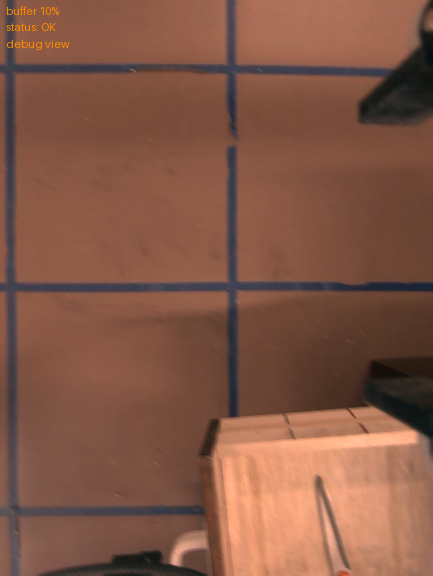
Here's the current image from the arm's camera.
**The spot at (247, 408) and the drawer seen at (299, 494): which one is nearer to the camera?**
The drawer seen at (299, 494)

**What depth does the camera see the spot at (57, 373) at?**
About 447 millimetres

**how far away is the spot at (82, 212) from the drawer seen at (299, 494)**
About 344 millimetres

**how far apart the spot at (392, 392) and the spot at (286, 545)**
About 280 millimetres

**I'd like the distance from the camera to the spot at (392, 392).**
About 128 millimetres

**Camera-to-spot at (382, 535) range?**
About 337 millimetres

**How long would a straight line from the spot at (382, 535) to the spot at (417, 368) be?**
About 162 millimetres

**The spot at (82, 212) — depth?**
About 448 millimetres

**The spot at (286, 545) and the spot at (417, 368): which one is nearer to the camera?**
The spot at (286, 545)

